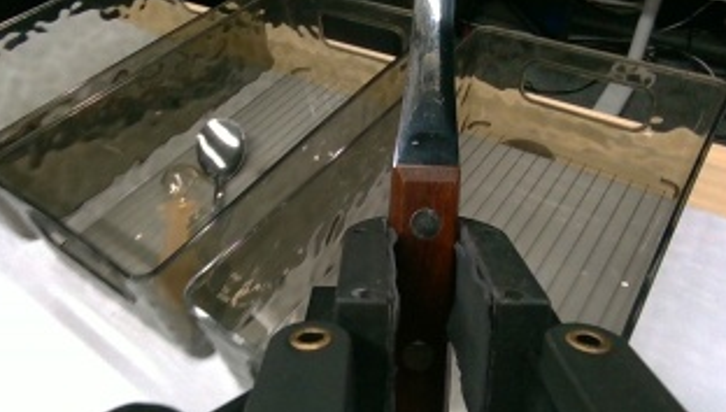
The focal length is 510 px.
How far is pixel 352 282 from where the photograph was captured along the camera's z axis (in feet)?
0.25

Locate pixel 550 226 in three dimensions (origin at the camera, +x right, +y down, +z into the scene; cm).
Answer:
(11.5, 1.3, 30.8)

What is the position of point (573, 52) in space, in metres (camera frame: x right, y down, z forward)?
(0.128, -0.093, 0.307)

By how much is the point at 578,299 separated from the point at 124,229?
0.959ft

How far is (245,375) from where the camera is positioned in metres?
0.23

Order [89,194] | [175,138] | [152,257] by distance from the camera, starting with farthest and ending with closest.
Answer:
[175,138], [89,194], [152,257]

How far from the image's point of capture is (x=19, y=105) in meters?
0.45

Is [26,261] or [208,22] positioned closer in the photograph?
[26,261]

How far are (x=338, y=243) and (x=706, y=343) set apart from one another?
198 mm

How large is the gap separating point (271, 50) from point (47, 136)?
0.636 ft

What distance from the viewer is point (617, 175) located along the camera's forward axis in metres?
0.33

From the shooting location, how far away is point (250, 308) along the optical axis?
0.25 m

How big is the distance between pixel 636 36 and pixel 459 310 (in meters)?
1.67

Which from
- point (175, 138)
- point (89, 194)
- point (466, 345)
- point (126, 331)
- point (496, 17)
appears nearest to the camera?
point (466, 345)

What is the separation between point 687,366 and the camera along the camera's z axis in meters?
0.24

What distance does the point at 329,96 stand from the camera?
1.413ft

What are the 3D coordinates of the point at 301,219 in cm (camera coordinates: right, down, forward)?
(-3.1, 0.7, 25.4)

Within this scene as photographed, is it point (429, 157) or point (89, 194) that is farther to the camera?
point (89, 194)

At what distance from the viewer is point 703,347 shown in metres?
0.24

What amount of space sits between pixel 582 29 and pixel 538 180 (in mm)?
1519

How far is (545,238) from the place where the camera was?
30.3cm

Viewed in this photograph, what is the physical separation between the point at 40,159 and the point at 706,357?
38.7 centimetres
